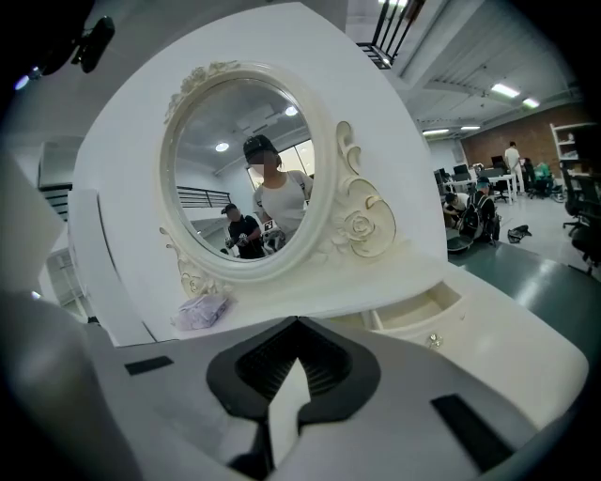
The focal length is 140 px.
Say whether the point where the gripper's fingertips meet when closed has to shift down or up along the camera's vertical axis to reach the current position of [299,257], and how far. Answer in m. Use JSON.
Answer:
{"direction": "up", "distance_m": 0.027}

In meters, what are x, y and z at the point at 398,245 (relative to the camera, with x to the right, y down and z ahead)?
(0.226, -0.002, 0.290)

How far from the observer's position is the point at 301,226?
0.30m

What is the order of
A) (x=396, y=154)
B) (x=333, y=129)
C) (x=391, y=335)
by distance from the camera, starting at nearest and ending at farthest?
(x=391, y=335)
(x=333, y=129)
(x=396, y=154)

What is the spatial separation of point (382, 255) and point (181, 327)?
0.57 metres

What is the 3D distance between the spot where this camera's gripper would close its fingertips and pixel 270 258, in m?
0.24

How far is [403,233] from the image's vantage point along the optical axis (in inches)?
11.47

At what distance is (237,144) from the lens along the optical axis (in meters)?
3.96

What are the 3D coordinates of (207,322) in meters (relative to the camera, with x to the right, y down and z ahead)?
(-0.231, 0.188, 0.289)

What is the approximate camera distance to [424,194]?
0.940ft

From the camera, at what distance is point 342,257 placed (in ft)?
1.05

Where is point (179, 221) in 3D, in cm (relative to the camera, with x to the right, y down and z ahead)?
(-37.4, -7.9, 35.8)

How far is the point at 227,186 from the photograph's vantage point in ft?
15.19

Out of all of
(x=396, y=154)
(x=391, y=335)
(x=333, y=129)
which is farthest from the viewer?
(x=396, y=154)

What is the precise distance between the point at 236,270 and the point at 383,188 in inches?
16.15

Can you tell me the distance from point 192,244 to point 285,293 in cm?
30.6

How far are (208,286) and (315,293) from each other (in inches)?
13.16

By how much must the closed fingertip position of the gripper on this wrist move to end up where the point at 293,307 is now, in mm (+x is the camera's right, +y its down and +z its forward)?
(-8, 71, 169)

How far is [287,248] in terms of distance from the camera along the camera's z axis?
31.6 centimetres

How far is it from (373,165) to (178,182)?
5.22 metres

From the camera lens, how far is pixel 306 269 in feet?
1.11

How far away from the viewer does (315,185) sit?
0.28 m

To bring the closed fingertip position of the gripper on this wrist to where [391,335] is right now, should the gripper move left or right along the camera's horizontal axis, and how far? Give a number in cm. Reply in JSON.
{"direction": "right", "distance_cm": 12.7}

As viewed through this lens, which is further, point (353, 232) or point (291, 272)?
point (291, 272)

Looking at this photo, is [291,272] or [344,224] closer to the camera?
[344,224]

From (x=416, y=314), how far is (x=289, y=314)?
24.1cm

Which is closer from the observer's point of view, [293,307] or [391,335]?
[391,335]
